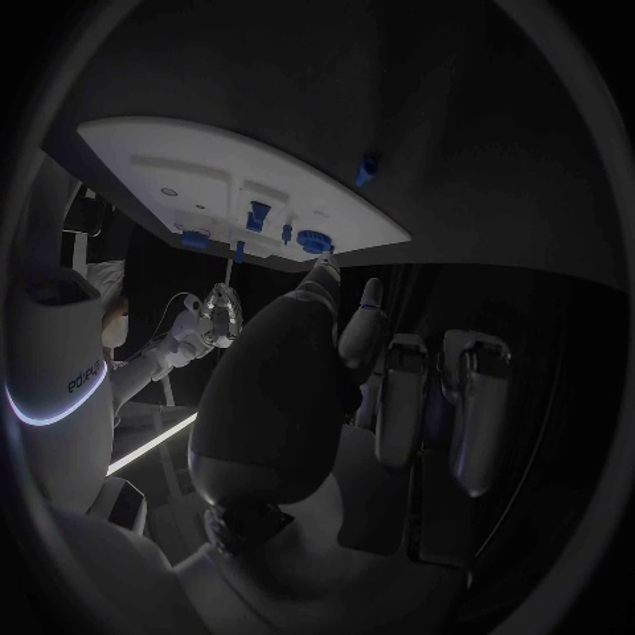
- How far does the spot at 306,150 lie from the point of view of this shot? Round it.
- 0.12 m
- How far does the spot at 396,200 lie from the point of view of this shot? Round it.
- 0.16 m
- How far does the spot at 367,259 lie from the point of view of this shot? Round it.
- 0.40 m
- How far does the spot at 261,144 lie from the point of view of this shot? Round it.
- 0.12 m
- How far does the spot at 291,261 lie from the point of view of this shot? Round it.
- 0.56 m
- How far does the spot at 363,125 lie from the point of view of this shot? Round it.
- 0.09 m
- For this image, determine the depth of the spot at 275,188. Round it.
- 0.17 m
